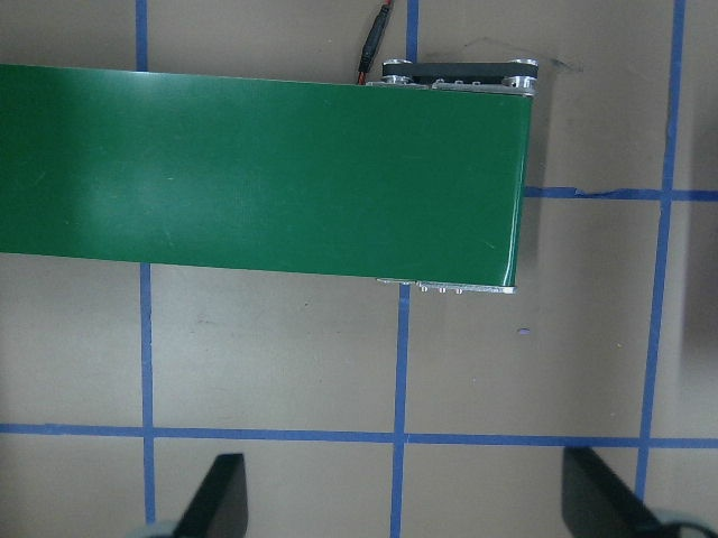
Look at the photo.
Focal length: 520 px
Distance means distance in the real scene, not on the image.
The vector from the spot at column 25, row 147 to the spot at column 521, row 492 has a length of 21 in.
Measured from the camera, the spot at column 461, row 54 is 18 in away.
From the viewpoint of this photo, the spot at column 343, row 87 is 16 in away.
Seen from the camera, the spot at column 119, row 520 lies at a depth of 20 in.
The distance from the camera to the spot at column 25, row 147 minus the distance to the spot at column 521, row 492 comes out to -4 in.
